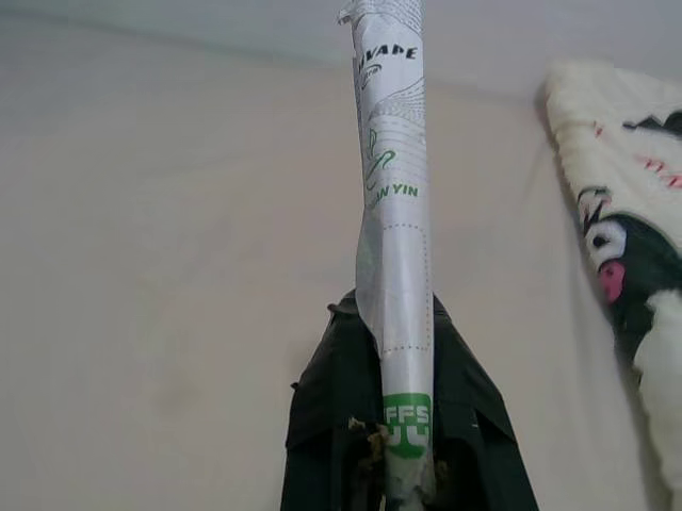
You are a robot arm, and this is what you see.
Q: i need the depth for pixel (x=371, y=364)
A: 6.9 centimeters
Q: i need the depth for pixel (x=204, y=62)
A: 84.9 centimeters
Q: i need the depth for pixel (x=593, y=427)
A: 34.1 centimeters
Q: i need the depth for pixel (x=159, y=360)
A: 36.3 centimeters
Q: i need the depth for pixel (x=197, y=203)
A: 52.3 centimeters
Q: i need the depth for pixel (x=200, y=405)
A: 33.6 centimeters
